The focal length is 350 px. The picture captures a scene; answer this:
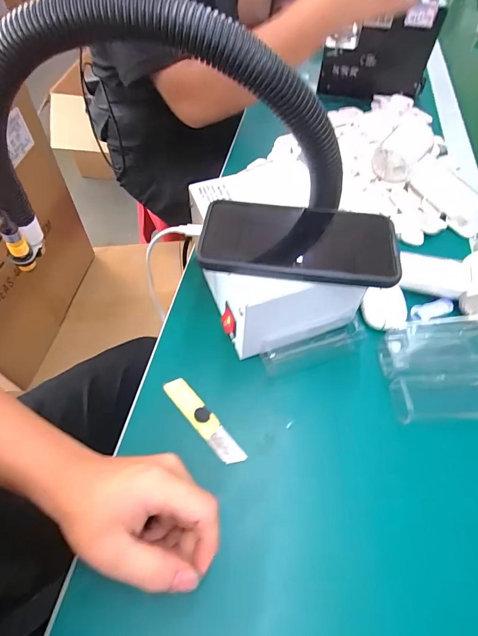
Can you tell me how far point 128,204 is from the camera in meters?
1.959

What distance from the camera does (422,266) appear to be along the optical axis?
396 millimetres

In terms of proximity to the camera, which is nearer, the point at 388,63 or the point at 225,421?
the point at 225,421

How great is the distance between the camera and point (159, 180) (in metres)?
0.811

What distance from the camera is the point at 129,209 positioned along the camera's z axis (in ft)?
6.513

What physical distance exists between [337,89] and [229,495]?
28.34 inches

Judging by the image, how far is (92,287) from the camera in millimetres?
801

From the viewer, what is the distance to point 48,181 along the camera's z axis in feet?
1.990

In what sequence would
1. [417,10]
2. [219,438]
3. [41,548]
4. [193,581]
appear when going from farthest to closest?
[417,10]
[41,548]
[219,438]
[193,581]

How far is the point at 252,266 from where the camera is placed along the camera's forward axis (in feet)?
0.900

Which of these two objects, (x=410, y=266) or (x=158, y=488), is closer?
(x=158, y=488)

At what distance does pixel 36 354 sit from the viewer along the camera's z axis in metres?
0.647

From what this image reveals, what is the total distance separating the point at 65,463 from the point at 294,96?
306 mm

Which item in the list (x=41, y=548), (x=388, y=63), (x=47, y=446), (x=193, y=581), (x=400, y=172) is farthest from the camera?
(x=388, y=63)

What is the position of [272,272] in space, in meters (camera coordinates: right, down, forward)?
(0.026, -0.037, 0.276)

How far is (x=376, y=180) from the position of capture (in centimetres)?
49.1

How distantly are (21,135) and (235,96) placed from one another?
33.6cm

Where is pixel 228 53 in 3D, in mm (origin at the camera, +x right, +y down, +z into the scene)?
(-7, -165, 210)

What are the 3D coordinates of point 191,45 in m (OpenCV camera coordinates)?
(-0.029, -0.168, 0.207)

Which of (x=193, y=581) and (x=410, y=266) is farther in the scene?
(x=410, y=266)

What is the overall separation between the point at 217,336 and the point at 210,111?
1.240ft

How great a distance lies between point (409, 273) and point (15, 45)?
1.312 ft

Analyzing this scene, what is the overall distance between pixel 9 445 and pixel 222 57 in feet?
0.994
